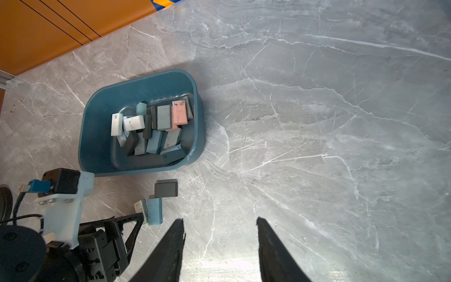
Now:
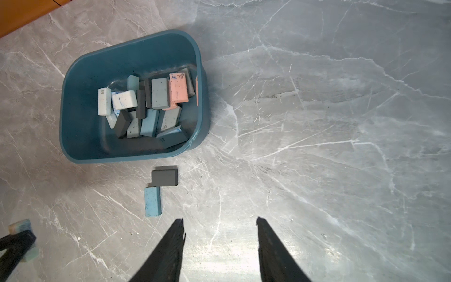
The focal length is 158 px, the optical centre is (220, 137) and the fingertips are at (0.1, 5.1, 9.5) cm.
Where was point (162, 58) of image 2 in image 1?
[166, 89]
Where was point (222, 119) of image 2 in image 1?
[215, 138]
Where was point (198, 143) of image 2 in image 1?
[195, 159]
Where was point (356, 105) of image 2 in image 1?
[324, 125]
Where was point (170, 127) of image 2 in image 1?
[172, 145]
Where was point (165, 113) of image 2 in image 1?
[168, 134]
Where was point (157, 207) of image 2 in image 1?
[159, 216]
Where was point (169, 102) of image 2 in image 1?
[171, 124]
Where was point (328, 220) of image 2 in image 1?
[306, 224]
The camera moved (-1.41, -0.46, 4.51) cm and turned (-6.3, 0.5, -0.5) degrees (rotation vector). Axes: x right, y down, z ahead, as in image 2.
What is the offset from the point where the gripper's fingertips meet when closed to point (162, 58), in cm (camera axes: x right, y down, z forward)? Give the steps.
In image 1: (166, 89)
Lens distortion: small, but non-square pixels can throw off triangulation
Depth ≈ 26.4 cm
Right of the camera ≈ -9.7 cm
Down from the camera ≈ -12.3 cm
From the fingertips = (right, down, depth) - fingertips = (-9.7, -12.3, 26.4) - (0.1, 5.1, 9.5) = (-9.8, -17.4, 16.9) cm
Between the fingers? no
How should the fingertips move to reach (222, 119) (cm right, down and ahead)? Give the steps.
In image 1: (215, 138)
Lens distortion: small
Corrected for the turn = (215, 138) rotated by (6.3, -0.5, 0.5) degrees = (214, 121)
Parallax in x = 214 - 222 = -8 px, too small to triangulate
Depth ≈ 25.6 cm
Right of the camera ≈ 0.3 cm
Down from the camera ≈ -2.7 cm
From the fingertips = (right, down, depth) - fingertips = (0.3, -2.7, 25.6) - (0.1, 5.1, 9.5) = (0.2, -7.8, 16.1) cm
Between the fingers? no
